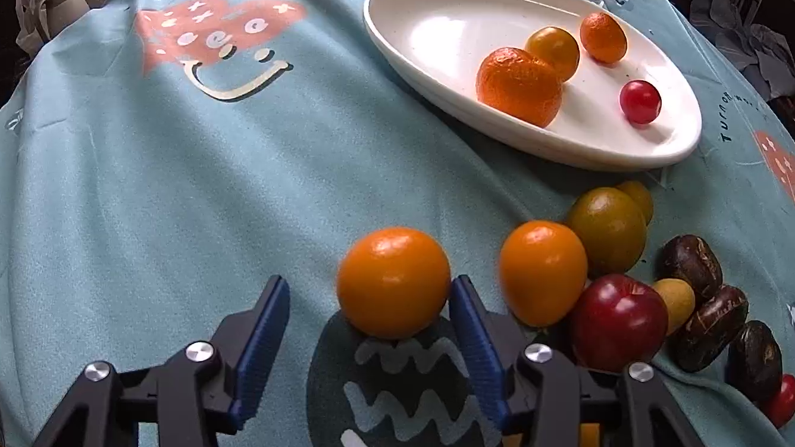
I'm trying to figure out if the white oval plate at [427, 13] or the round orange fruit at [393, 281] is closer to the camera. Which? round orange fruit
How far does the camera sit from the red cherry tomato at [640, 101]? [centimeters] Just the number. 18.3
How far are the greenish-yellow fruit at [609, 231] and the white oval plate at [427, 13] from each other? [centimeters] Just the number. 21.8
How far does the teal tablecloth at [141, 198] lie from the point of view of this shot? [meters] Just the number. 0.153
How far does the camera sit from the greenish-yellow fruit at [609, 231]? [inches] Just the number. 4.8
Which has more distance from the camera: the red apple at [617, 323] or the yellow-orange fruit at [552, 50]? yellow-orange fruit
